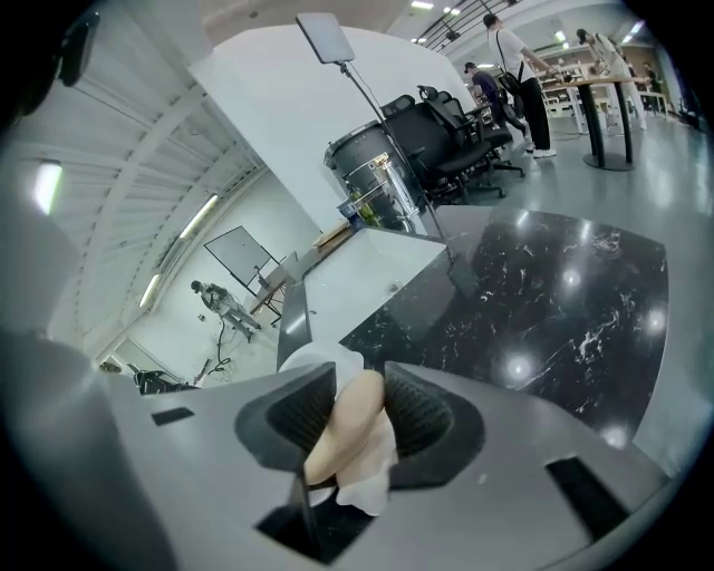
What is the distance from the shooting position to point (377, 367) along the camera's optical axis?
0.185m

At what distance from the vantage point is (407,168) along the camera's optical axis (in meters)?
1.356

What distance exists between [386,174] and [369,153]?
1.224 m

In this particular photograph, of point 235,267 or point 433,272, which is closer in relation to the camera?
point 433,272

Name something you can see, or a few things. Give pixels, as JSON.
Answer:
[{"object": "black counter", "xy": [537, 312]}]

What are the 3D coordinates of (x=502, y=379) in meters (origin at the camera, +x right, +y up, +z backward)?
(0.117, -0.079, -0.101)

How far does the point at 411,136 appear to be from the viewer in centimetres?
116.9

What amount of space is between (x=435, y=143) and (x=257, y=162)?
4.007 meters

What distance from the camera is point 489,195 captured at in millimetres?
1209

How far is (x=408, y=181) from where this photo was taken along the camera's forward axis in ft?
4.613

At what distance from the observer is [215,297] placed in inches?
109.49

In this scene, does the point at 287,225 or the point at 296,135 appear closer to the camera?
the point at 296,135

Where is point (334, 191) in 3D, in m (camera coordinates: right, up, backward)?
(-0.186, 0.711, -1.221)

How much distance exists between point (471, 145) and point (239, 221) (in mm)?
5026

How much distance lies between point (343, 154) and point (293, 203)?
3.702m

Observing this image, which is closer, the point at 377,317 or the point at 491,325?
the point at 491,325

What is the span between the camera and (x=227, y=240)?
2646mm

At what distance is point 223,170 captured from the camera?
8.705 feet
